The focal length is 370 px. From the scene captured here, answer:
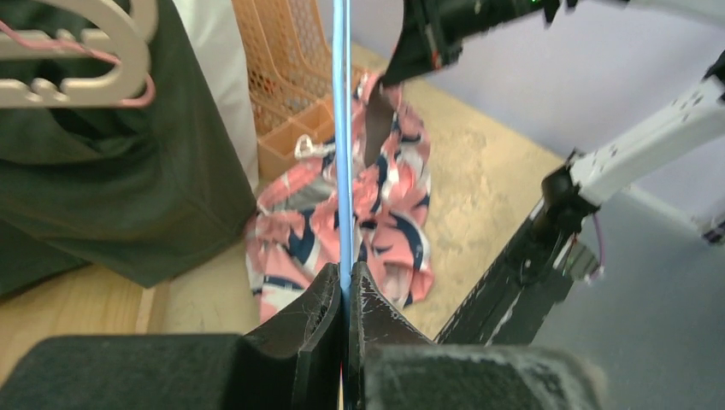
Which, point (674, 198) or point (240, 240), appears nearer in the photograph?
point (240, 240)

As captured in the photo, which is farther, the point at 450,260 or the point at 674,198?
the point at 674,198

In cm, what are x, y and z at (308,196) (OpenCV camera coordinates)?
(-8.3, -1.8, 51.4)

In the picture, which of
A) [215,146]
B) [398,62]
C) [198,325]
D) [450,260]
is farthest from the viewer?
[450,260]

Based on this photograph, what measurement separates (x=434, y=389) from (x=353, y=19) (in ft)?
3.86

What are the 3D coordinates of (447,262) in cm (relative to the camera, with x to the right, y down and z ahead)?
(13.5, 9.2, 62.6)

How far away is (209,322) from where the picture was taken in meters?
0.51

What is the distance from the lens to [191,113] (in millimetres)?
355

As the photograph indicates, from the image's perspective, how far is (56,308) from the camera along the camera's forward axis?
19.44 inches

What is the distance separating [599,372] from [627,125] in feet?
1.64

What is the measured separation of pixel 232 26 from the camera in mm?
472

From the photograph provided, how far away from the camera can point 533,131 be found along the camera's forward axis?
87.7 centimetres

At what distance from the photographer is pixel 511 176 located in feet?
2.57

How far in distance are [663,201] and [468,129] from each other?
0.43 meters

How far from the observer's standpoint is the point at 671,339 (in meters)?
0.58

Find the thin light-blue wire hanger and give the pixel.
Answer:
(342, 128)

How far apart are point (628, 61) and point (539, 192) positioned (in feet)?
0.94

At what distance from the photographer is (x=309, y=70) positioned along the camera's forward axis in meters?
0.80
